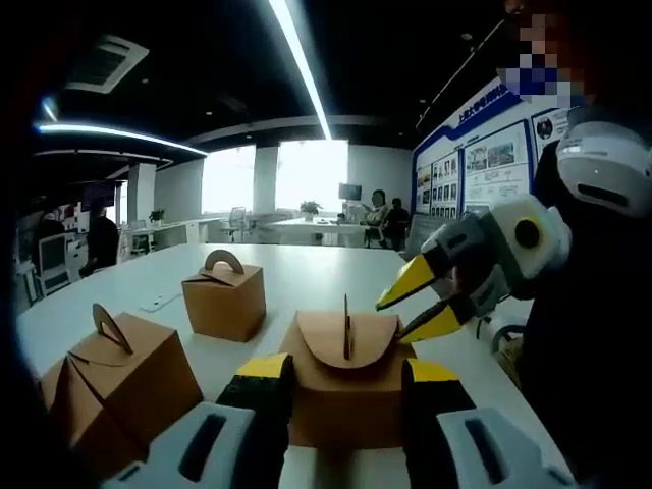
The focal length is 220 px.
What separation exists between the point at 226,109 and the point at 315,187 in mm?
2527

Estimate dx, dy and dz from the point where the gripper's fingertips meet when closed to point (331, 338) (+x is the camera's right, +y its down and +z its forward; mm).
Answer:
(-5, 1, 15)

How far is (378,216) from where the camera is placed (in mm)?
3576

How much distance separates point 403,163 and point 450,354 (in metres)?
4.775

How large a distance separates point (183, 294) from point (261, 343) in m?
0.132

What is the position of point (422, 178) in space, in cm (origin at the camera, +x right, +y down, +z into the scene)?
(151.0, -156.7, 365.9)

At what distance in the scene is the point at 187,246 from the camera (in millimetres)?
936

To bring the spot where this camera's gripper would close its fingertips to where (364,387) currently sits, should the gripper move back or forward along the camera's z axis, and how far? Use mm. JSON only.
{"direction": "back", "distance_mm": 22}

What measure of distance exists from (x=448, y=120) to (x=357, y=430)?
3.213 m

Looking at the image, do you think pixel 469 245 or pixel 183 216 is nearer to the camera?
pixel 469 245

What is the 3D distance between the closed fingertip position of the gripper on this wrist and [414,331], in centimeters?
5.3

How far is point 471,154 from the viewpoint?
1819mm

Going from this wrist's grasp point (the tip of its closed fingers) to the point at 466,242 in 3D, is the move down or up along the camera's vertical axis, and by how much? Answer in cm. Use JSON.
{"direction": "up", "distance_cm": 6.7}

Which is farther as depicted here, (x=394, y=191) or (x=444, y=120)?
(x=394, y=191)

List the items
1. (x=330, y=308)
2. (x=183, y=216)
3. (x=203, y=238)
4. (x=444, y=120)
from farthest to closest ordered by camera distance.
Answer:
1. (x=183, y=216)
2. (x=203, y=238)
3. (x=444, y=120)
4. (x=330, y=308)

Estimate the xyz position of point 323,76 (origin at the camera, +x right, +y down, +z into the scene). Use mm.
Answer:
(-246, -2410, 2027)

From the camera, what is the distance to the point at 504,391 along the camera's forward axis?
16.0 centimetres

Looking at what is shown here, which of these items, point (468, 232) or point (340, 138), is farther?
point (340, 138)

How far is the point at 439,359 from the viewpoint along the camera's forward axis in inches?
9.40

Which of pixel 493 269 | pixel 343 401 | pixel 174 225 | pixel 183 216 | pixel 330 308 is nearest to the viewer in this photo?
pixel 343 401

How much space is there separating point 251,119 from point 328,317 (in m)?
4.425

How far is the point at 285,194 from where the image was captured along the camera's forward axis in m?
4.463

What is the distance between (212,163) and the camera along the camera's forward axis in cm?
416.1

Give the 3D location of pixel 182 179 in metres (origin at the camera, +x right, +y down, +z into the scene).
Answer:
(-4.127, -2.124, 4.140)

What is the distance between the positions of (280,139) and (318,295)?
4.833 meters

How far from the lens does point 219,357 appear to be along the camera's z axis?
22.1 centimetres

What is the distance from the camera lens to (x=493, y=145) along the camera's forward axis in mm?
1378
